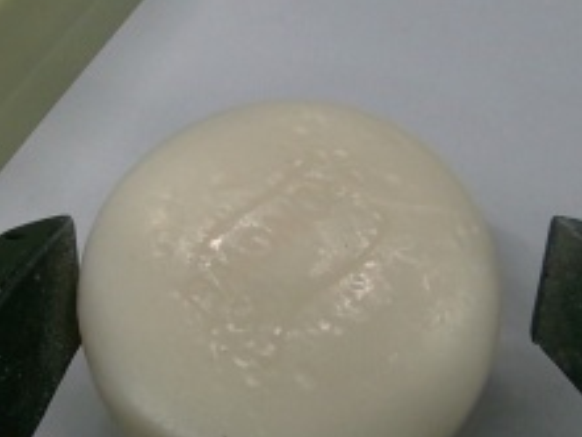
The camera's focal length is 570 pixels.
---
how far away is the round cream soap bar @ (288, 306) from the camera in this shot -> 82mm
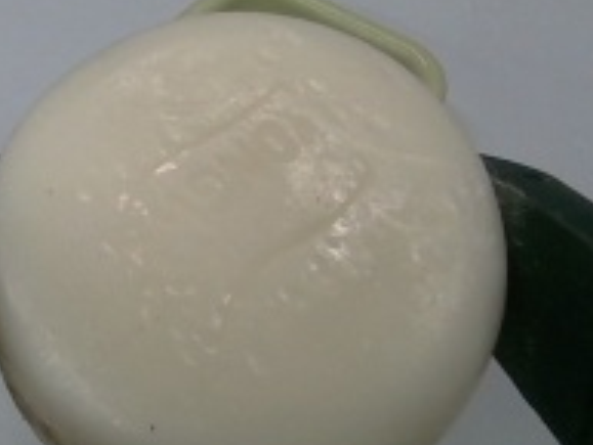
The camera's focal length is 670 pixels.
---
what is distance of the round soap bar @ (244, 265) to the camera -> 73mm
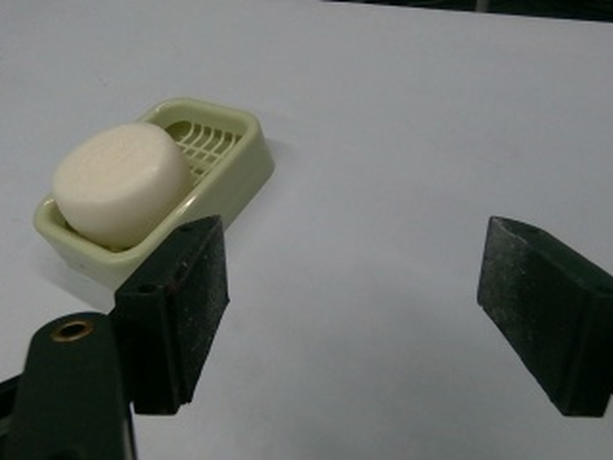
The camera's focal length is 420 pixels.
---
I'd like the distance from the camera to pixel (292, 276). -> 214mm
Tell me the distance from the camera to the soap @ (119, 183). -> 200mm
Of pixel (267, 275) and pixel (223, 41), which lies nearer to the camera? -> pixel (267, 275)
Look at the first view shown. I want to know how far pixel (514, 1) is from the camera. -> 161mm
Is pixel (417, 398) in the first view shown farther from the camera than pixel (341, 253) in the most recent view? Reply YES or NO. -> NO
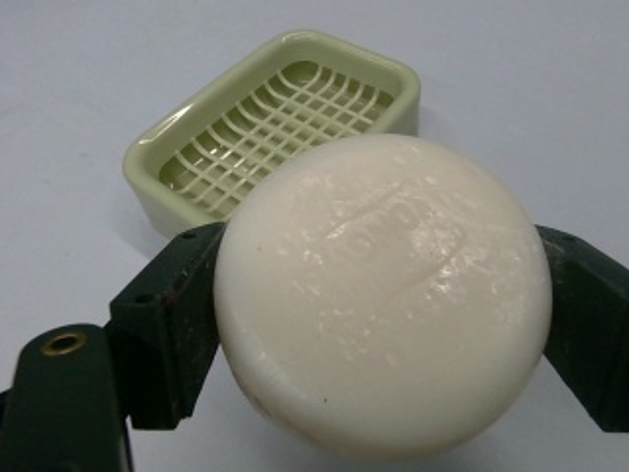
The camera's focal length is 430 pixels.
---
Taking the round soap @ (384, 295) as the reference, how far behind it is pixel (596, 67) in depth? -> 159mm
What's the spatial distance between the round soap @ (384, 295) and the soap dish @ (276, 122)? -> 157mm
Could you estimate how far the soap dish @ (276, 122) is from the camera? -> 211mm
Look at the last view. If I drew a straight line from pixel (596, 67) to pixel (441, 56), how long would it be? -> 86mm
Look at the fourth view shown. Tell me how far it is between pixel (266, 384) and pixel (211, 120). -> 157mm
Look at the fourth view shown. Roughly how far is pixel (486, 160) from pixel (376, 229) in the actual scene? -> 149mm
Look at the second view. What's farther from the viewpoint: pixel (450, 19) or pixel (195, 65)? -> pixel (450, 19)
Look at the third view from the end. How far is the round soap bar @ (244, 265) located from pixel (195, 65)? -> 27mm
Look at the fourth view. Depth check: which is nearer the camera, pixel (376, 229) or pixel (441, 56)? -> pixel (376, 229)
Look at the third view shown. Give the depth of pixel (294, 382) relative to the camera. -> 180mm
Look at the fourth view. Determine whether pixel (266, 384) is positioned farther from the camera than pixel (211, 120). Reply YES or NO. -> NO
